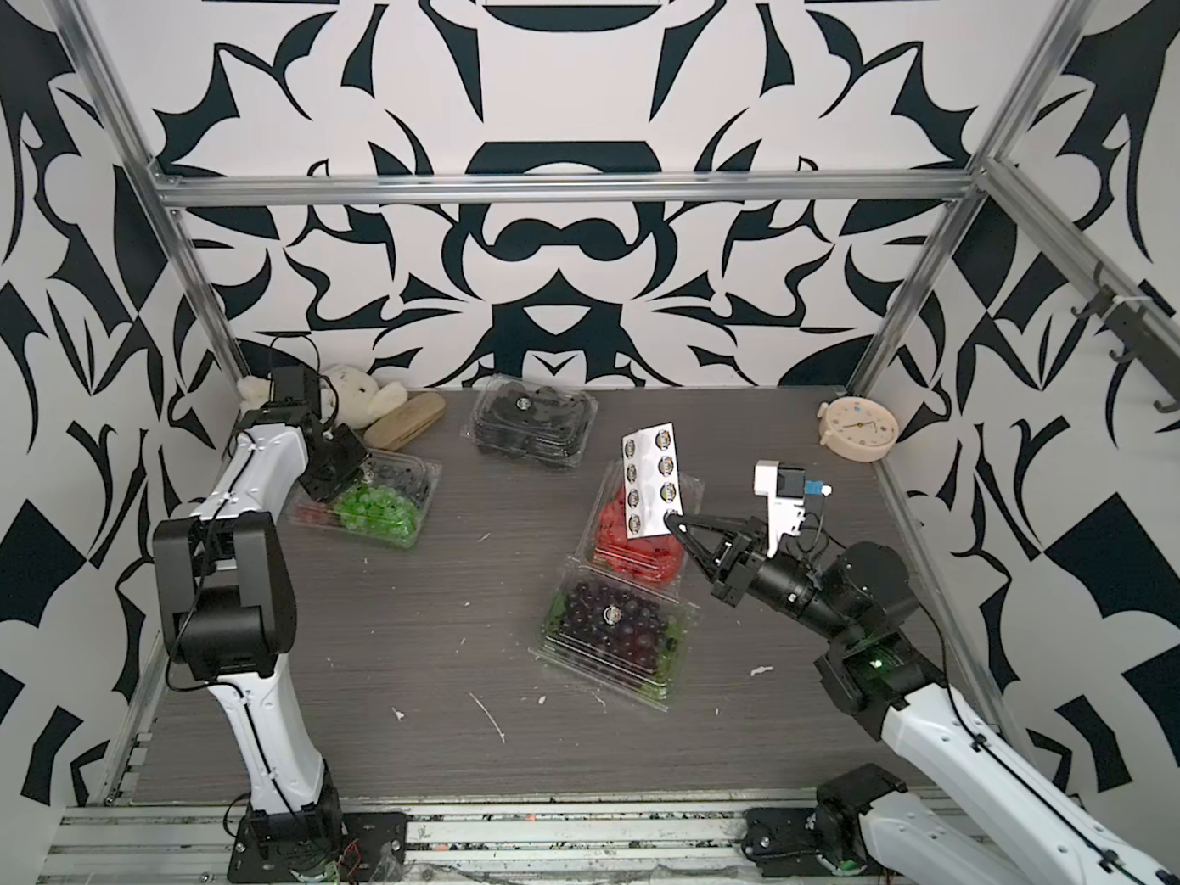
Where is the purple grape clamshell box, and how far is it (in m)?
(631, 639), 0.842 m
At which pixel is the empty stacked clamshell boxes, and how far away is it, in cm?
(515, 412), 109.0 cm
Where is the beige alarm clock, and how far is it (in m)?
(852, 428), 1.139 m
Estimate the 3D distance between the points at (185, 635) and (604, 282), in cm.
83.3
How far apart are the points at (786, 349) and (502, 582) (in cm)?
69.2
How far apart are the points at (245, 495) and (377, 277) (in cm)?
60.8
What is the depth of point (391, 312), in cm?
113.7
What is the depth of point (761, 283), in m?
1.108
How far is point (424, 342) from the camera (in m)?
1.187
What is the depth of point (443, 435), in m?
1.169
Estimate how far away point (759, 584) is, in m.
0.636
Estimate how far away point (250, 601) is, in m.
0.526
